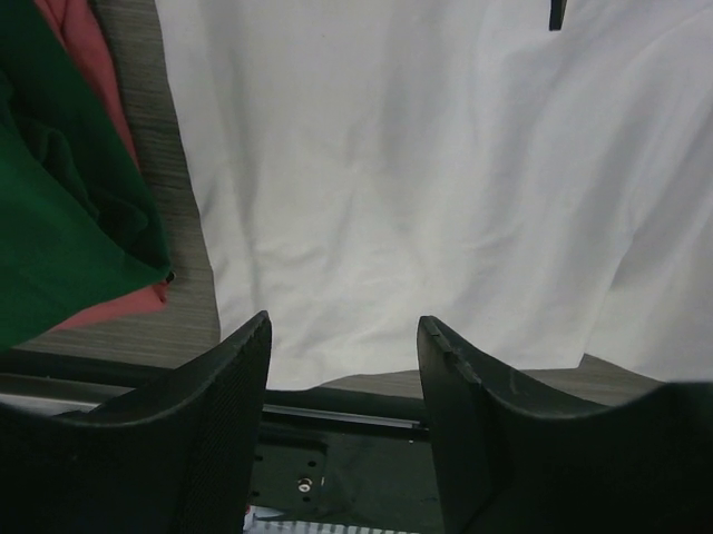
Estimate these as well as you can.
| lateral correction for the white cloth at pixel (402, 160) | Right |
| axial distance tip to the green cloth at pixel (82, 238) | 0.04 m |
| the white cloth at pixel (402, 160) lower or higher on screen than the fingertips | Higher |
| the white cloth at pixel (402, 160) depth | 0.24 m |
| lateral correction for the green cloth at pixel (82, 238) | 0.11 m left |
